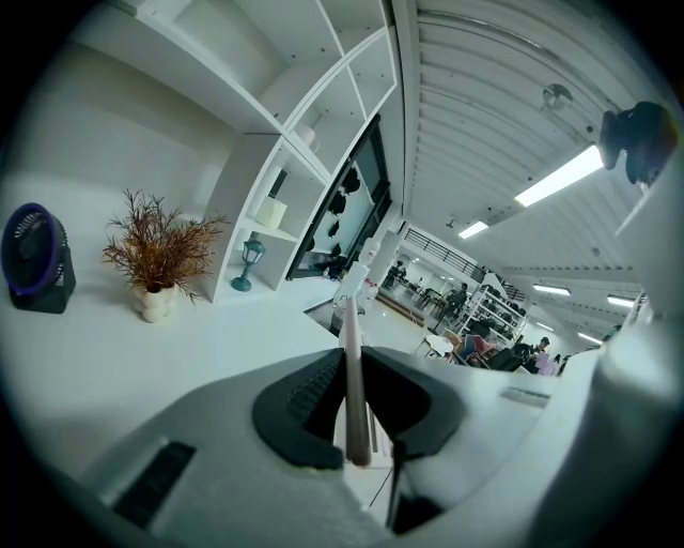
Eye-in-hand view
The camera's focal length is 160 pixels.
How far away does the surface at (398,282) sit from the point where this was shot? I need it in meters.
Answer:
4.557 meters.
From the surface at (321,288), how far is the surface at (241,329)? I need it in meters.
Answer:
1.915 meters.
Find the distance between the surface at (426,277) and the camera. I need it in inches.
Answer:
171.5 inches.
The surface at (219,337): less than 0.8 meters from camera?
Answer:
Yes.
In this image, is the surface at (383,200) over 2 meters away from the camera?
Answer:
Yes.
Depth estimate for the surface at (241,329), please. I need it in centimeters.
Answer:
38.7 centimeters.
